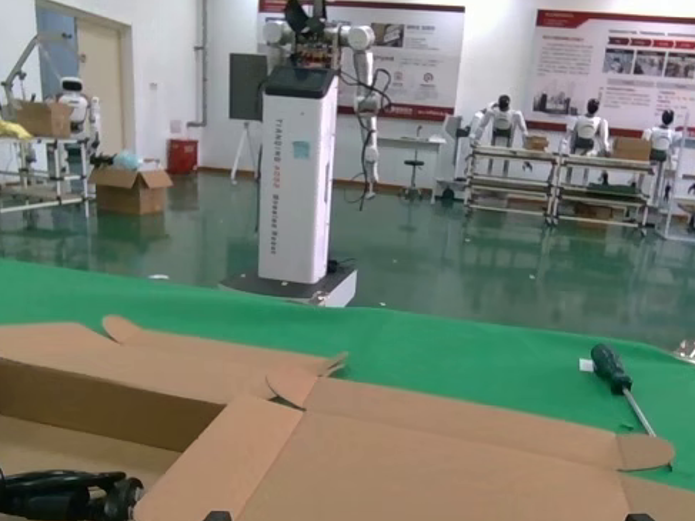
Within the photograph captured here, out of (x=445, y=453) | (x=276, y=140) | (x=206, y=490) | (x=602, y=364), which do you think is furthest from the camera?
(x=276, y=140)

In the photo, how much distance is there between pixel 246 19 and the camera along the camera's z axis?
6.87 m

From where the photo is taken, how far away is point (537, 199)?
19.240 feet

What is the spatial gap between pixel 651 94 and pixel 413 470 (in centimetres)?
660.7

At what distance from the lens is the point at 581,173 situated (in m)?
5.66

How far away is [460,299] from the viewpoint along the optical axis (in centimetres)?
343.7

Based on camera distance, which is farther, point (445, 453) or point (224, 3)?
point (224, 3)

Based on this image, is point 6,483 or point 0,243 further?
point 0,243

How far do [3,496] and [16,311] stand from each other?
0.47 metres

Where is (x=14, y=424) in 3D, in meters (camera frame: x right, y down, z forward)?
(-0.289, 0.143, 0.495)

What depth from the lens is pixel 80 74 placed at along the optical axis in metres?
6.05

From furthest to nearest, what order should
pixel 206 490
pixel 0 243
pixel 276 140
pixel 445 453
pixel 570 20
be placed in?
pixel 570 20 > pixel 0 243 > pixel 276 140 > pixel 445 453 > pixel 206 490

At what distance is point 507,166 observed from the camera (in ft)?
19.31

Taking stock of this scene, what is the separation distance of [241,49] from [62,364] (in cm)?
700.4

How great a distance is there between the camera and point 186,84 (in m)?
7.24

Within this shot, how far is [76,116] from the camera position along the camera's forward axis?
520.6cm

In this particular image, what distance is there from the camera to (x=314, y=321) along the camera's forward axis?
0.79 meters

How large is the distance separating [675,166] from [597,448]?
19.052 ft

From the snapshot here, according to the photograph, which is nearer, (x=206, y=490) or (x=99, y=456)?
(x=206, y=490)

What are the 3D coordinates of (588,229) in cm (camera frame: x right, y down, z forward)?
(246.3, -32.2, 557.5)

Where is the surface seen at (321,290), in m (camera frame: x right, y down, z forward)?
(-0.116, 0.141, 2.616)

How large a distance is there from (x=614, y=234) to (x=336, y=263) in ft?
11.92

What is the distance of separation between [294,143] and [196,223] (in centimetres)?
280.3
